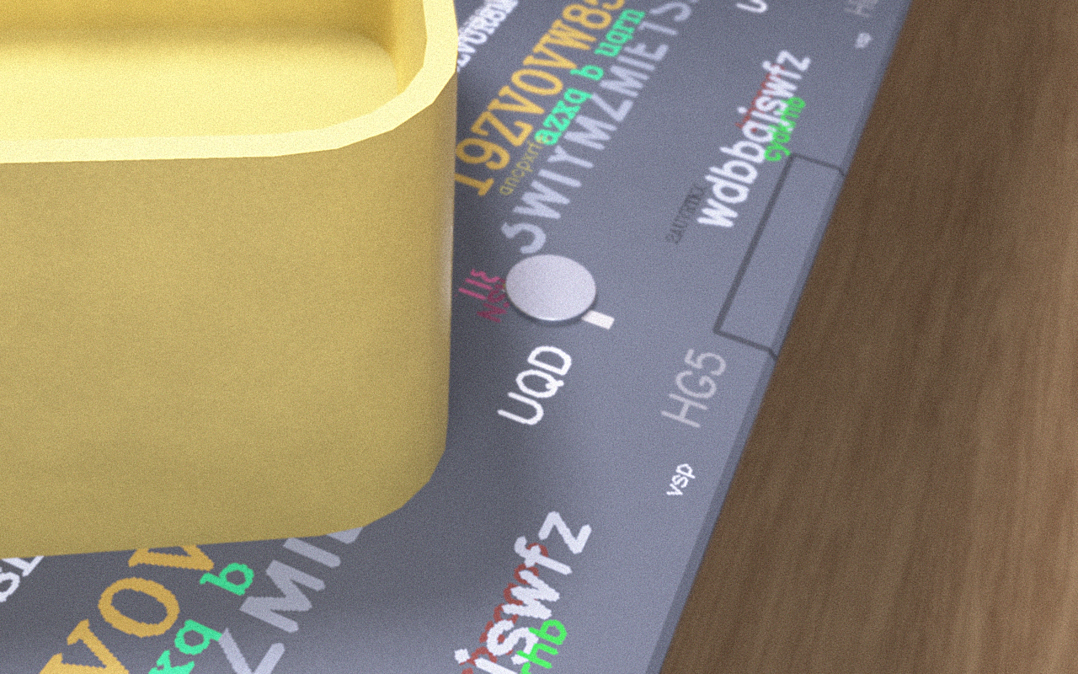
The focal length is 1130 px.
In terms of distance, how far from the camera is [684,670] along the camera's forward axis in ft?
2.83

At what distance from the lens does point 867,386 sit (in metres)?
1.07

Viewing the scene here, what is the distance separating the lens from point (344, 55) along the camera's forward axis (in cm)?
29.1

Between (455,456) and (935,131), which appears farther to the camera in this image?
(935,131)

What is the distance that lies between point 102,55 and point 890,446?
0.88m

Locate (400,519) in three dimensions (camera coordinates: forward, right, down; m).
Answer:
(0.202, -0.025, 0.033)

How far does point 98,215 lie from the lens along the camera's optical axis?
13.9cm

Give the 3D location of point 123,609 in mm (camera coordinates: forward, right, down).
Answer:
(186, -69, 45)

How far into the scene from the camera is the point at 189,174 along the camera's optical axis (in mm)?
137

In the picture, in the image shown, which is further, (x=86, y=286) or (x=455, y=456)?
(x=455, y=456)

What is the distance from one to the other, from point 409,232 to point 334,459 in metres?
0.05

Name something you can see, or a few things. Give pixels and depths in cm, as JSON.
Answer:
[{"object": "coin", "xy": [550, 290], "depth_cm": 24.1}]

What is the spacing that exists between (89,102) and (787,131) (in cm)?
17.3

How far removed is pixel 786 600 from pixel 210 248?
2.735ft

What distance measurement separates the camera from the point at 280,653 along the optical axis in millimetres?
183

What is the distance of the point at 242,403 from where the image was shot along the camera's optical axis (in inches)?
6.65

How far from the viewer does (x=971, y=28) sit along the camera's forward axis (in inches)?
60.25

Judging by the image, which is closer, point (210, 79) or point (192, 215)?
point (192, 215)
